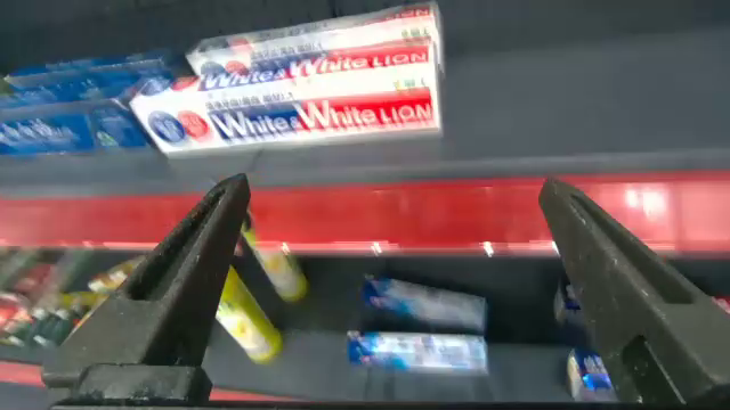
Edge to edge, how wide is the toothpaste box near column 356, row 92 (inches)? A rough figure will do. 2 inches
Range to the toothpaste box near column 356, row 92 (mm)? 223 millimeters
